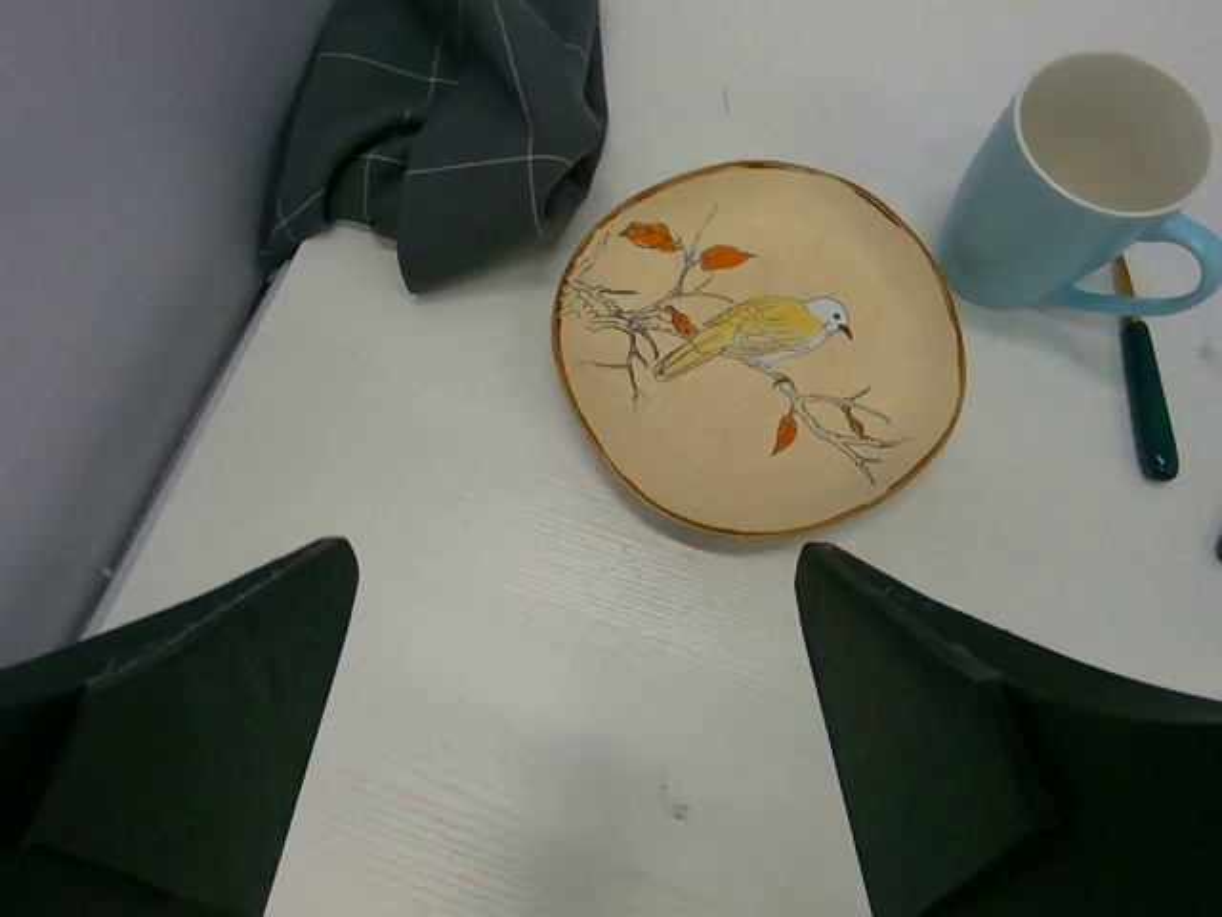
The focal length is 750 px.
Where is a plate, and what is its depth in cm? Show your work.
Location: (757, 339)
Edges: (588, 433), (932, 262)
Span in the image = sqrt((932 - 588)^2 + (433 - 262)^2) = 384 px
True span: about 19.0 cm
Distance = focal length * true span / span in the image = 750 * 19.0 / 384 = 37.1 cm
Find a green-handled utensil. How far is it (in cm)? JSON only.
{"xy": [1148, 402], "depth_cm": 36.2}
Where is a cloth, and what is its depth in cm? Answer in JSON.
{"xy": [447, 128], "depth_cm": 36.6}
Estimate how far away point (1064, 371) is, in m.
0.37
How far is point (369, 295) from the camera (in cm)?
39.4
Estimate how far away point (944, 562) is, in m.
0.35
